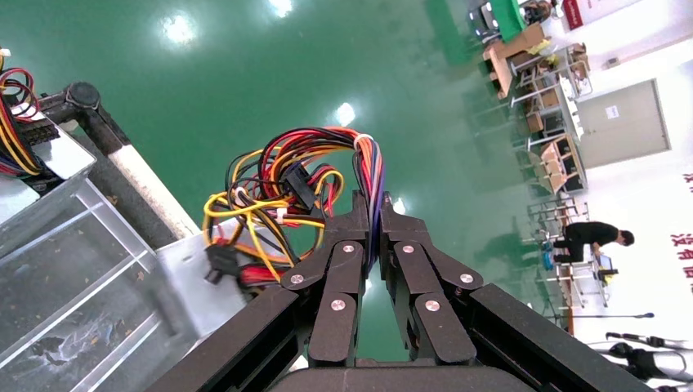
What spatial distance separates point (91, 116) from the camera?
0.377 meters

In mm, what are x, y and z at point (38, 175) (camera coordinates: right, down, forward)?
(-254, -20, 289)

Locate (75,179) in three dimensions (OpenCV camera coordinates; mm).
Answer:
(-247, -19, 318)

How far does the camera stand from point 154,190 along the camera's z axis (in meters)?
0.418

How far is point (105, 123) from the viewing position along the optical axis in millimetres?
387

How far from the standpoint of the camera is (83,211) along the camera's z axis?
0.404 metres

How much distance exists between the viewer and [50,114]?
1.146 ft

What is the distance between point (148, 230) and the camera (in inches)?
16.80

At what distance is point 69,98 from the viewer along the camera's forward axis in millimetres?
364

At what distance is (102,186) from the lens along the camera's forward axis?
0.404 meters

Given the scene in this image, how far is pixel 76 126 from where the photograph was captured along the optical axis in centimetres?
38.3
